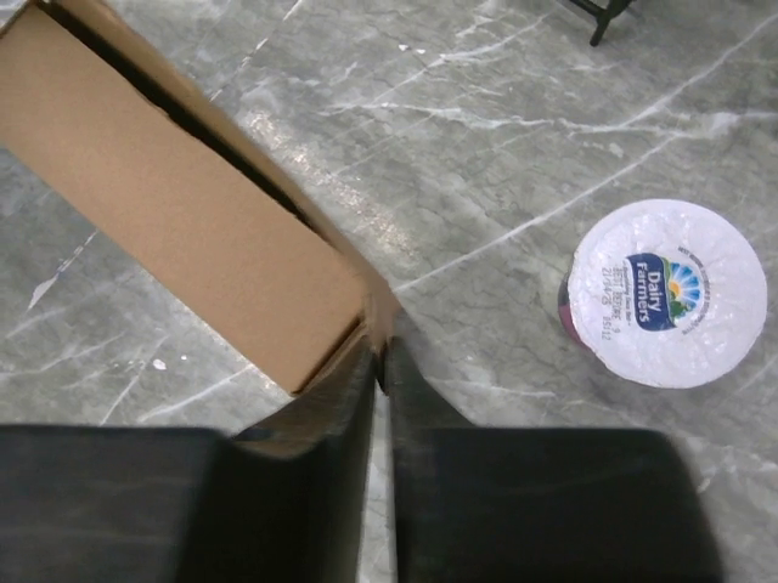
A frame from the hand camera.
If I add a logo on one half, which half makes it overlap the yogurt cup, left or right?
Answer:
right
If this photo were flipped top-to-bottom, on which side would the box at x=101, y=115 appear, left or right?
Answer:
left
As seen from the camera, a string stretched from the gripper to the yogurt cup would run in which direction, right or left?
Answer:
right
